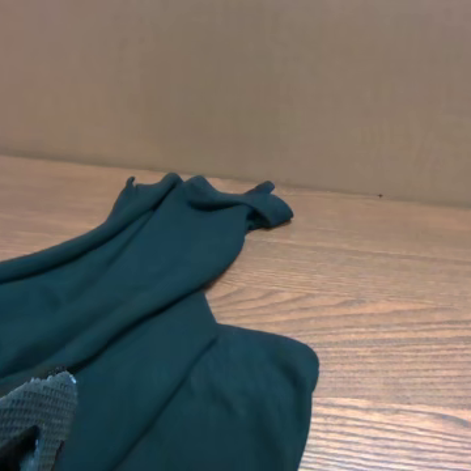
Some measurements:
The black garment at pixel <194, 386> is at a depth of 29cm.
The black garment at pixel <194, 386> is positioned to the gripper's left.
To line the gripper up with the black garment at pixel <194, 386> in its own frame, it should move 6cm left and 15cm down.
